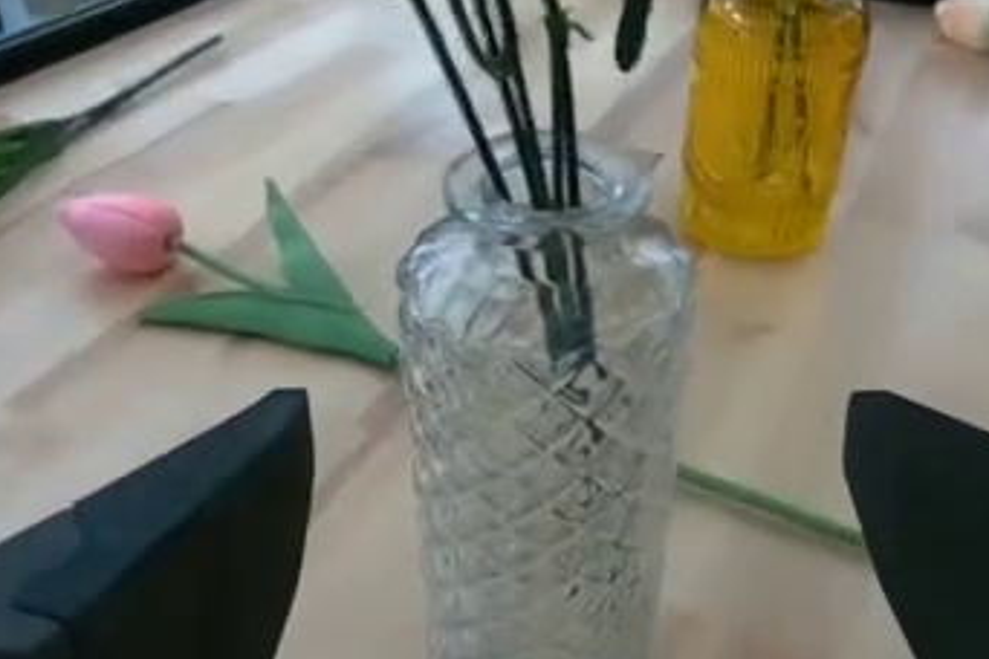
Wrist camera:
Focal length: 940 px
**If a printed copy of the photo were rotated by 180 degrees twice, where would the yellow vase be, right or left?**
Right

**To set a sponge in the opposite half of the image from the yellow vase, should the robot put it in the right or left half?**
Left

